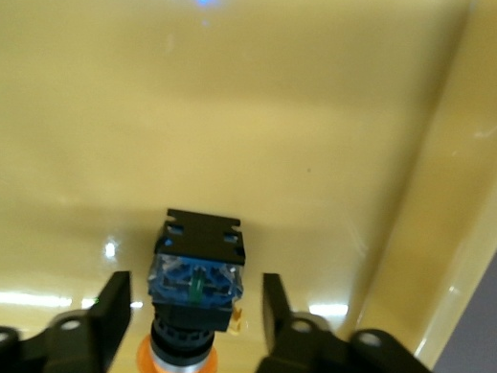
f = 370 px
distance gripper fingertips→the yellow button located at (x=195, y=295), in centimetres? ~1.8 cm.
